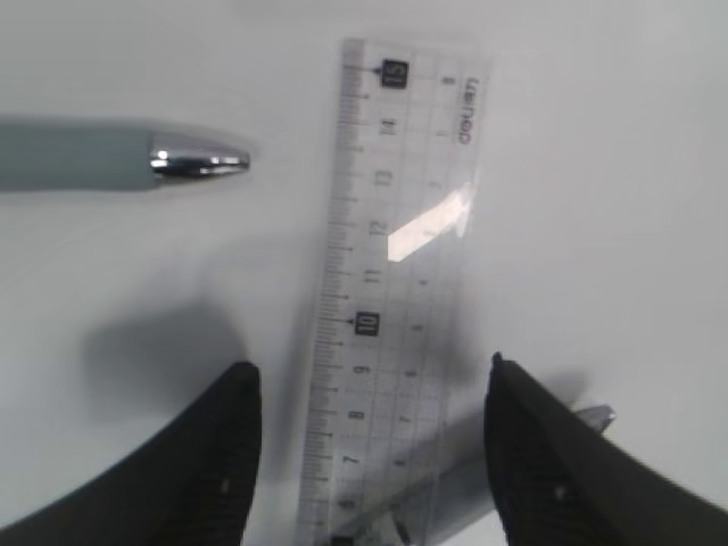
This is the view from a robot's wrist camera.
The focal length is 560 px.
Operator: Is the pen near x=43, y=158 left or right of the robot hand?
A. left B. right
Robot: A. left
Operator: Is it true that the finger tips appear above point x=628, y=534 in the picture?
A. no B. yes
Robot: B. yes
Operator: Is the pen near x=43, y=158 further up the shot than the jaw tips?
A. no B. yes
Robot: B. yes
